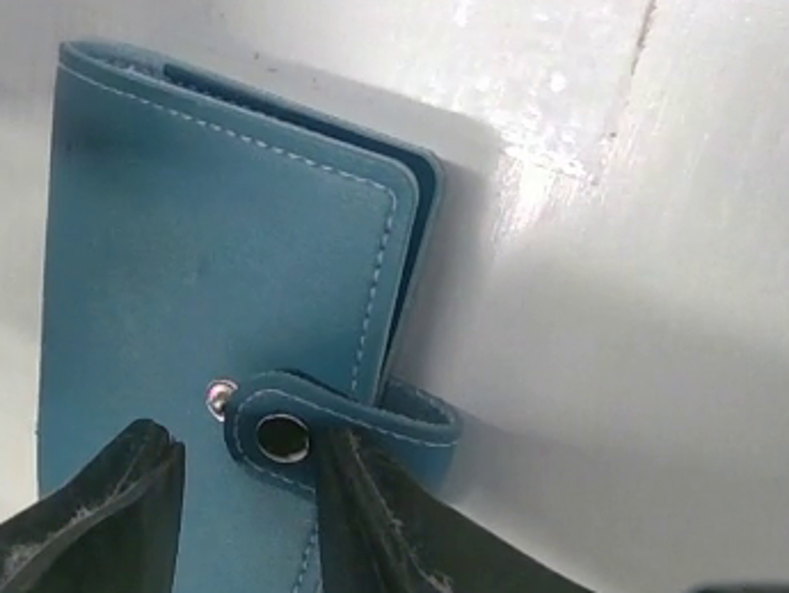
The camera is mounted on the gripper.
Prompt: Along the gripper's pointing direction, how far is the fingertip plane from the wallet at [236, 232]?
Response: About 0.025 meters

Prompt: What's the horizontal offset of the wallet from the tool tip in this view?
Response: Left by 0.002 meters

